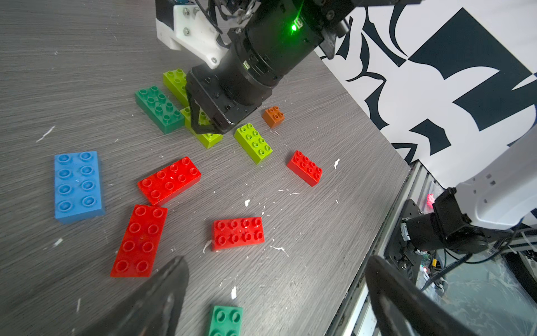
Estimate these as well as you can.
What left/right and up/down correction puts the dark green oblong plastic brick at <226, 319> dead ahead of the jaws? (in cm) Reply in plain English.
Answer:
4.7 cm left and 13.0 cm down to line up with the dark green oblong plastic brick at <226, 319>.
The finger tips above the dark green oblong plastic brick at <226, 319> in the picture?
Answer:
Yes.
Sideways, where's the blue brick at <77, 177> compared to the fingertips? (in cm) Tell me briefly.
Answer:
Approximately 19.6 cm left.
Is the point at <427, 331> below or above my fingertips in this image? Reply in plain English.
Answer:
In the image, the point at <427, 331> is below the fingertips.
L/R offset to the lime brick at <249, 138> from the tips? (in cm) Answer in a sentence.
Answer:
That's 4.0 cm left.
